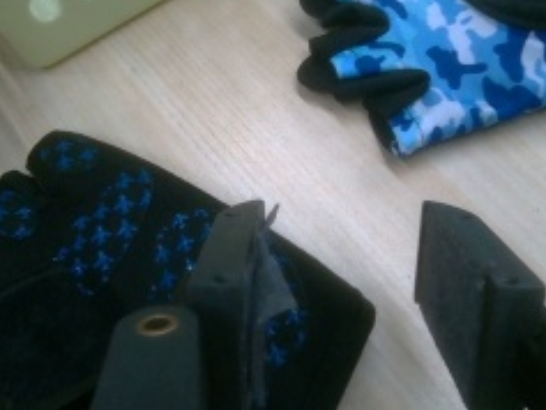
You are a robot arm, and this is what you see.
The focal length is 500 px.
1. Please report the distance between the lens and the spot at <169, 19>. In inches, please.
~7.1in
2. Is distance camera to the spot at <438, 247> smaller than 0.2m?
yes
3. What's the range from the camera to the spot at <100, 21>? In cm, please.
~17.0cm
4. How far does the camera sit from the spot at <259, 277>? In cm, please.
~8.8cm
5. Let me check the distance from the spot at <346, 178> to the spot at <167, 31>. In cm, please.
~8.5cm
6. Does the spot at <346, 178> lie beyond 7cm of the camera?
yes
